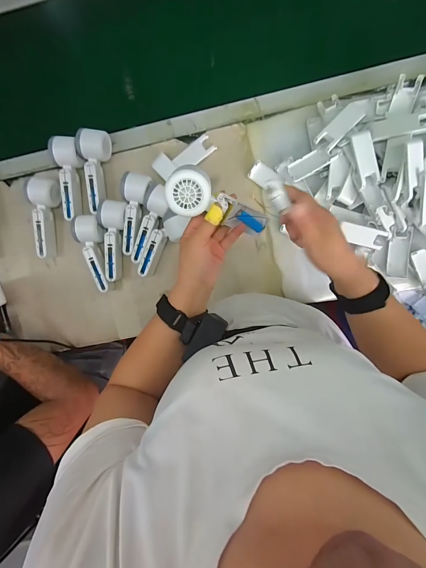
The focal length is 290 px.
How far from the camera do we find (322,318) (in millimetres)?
507

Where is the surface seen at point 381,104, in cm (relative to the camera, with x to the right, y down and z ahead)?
(31.4, -33.6, 53.6)

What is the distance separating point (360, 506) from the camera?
0.569ft

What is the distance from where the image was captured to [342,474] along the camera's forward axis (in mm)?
188

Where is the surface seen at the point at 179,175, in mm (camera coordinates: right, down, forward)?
(-40, -132, 348)

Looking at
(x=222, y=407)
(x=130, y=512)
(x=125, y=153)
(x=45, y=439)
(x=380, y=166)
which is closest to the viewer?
(x=130, y=512)

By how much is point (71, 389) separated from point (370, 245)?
65.7cm

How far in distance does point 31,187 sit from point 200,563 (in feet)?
2.158

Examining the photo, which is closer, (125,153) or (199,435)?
(199,435)

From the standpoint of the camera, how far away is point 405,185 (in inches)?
20.29

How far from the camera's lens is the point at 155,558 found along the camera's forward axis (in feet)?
0.571

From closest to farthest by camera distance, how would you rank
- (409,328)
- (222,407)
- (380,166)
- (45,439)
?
(222,407) < (409,328) < (45,439) < (380,166)

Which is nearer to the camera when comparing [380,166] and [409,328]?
[409,328]

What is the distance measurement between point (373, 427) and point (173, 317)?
24.9 centimetres

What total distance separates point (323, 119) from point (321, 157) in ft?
0.252

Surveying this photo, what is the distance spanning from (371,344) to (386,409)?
18.2 cm

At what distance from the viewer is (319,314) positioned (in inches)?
20.32

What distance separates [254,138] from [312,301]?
36.4cm

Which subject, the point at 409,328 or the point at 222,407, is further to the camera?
the point at 409,328

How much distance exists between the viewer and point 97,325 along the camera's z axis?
0.651 meters

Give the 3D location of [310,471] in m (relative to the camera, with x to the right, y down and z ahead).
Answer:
(0.064, 0.123, 0.189)

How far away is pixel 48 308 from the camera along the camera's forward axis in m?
0.657

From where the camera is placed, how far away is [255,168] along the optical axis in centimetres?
59.1
